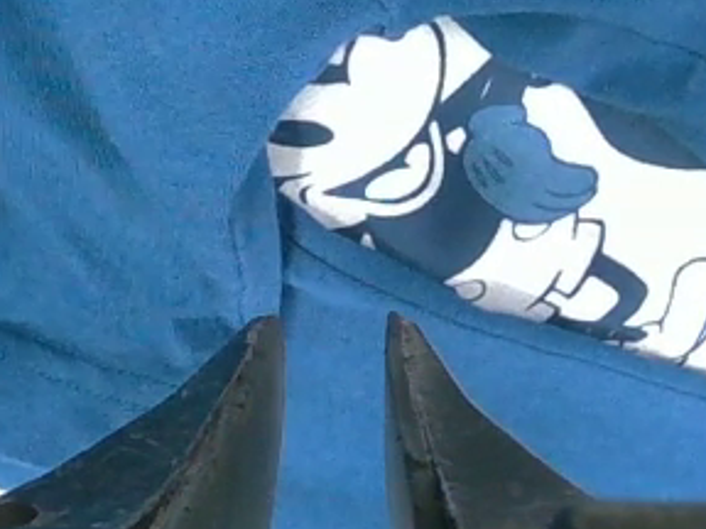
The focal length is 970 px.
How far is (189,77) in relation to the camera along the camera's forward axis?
0.523 ft

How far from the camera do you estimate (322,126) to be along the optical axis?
0.616 feet

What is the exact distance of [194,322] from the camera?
203 millimetres

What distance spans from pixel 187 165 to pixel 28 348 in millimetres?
68

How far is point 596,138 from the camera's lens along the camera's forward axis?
0.191 meters

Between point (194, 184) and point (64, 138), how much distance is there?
0.025 metres

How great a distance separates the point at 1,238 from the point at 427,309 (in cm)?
8.8

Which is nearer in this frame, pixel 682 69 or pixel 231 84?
pixel 231 84

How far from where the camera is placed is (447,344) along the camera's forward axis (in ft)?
0.674

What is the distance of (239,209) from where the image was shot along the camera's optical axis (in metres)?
0.177

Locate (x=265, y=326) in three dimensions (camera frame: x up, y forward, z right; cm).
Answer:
(-0.9, 14.8, -1.3)

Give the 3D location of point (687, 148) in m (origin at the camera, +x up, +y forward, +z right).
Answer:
(0.024, 0.192, 0.068)

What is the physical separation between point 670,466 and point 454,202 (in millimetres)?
89

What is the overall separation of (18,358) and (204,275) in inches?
1.98

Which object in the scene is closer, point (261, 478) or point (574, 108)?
point (261, 478)

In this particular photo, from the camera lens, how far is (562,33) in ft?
0.571

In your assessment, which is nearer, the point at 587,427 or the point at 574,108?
the point at 574,108

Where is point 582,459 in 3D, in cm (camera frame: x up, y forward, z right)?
(-4.6, 22.8, 5.4)

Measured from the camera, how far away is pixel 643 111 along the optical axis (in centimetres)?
18.5

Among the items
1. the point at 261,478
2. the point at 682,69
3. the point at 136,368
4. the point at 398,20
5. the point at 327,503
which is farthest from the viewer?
the point at 327,503

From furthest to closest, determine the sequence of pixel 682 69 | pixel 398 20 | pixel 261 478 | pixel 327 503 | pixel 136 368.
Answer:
pixel 327 503, pixel 136 368, pixel 682 69, pixel 398 20, pixel 261 478

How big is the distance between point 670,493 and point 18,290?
0.159 meters

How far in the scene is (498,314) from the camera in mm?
207
